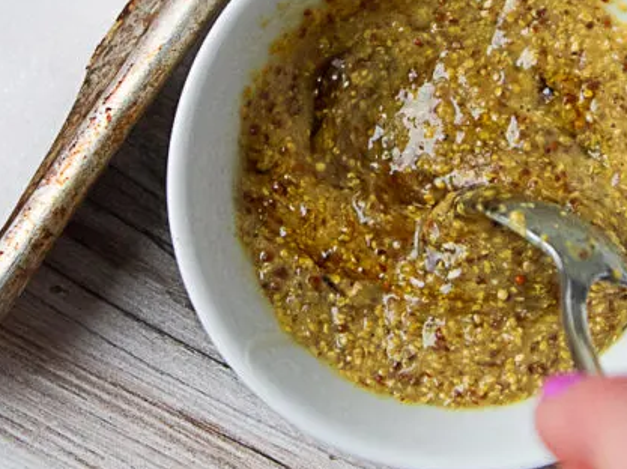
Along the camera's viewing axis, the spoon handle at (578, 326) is 14.9 inches out.
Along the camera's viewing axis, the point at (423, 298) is 16.0 inches out.
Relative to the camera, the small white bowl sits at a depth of 15.9 inches.
